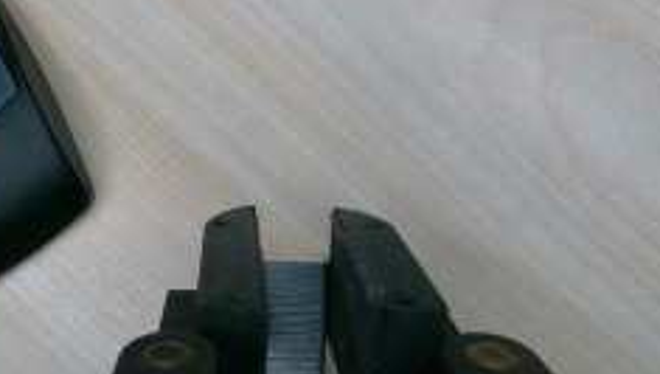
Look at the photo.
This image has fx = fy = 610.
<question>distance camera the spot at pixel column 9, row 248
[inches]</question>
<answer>4.9 inches.</answer>
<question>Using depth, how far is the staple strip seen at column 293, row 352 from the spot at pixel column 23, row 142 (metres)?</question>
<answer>It's about 0.071 metres.</answer>
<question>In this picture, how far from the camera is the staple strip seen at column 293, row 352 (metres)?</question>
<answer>That's 0.100 metres.</answer>
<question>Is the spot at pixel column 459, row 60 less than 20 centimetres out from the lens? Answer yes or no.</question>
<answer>Yes.</answer>
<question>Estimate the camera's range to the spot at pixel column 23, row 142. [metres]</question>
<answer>Maybe 0.120 metres.</answer>
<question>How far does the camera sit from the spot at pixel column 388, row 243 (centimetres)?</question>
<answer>9.2 centimetres, roughly.</answer>
